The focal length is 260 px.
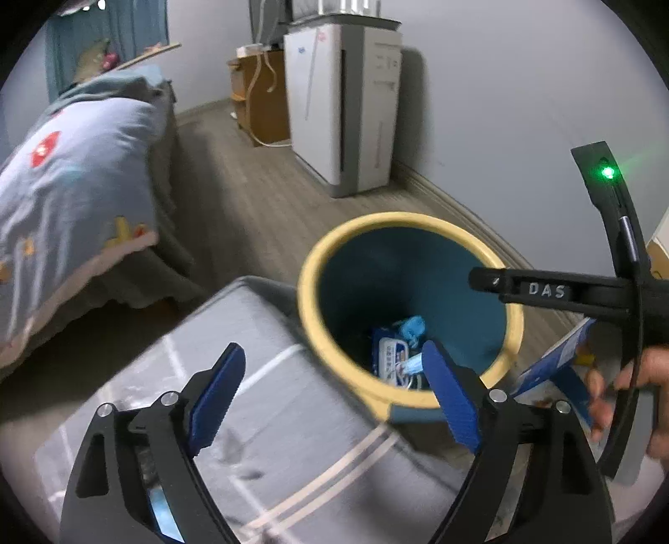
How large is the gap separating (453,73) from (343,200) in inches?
21.42

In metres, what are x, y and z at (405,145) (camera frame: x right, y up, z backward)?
(0.249, 0.458, -0.794)

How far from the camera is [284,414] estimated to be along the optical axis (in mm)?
212

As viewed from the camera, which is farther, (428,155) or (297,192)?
(297,192)

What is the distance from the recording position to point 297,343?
0.262m

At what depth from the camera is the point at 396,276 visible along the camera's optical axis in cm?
42.1

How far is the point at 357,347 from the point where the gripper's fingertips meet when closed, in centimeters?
33.4

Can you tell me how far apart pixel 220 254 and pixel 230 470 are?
1.948 feet

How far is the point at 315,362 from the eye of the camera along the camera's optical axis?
248 millimetres

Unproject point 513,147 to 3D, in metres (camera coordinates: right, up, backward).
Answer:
(0.434, 0.314, -0.455)

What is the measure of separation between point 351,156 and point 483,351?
0.665m

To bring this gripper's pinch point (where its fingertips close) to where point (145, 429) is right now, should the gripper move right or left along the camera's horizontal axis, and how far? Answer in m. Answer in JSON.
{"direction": "left", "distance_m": 0.054}

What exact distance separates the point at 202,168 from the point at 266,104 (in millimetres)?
435

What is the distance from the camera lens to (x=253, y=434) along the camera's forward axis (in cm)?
19.9

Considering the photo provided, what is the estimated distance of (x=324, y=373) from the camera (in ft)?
0.780

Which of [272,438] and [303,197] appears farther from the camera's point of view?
[303,197]

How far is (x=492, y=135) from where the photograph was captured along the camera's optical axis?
489 millimetres

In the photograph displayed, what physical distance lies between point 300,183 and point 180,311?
24.26 inches

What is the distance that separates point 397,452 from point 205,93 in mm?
3100

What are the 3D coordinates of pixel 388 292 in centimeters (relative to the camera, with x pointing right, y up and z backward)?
(9.4, -2.8, -44.5)

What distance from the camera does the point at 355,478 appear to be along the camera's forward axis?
0.565 feet

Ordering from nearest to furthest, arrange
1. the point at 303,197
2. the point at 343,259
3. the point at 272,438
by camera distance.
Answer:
the point at 272,438 → the point at 343,259 → the point at 303,197

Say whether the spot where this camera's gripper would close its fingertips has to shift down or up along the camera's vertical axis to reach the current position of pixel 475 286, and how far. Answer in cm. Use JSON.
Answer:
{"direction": "up", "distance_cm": 2.7}

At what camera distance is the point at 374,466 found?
0.179 meters

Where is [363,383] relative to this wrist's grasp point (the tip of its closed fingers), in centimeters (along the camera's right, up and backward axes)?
(2.4, -5.4, -7.0)

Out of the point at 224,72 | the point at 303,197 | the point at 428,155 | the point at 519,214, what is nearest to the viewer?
the point at 519,214

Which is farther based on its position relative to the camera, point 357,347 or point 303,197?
point 303,197
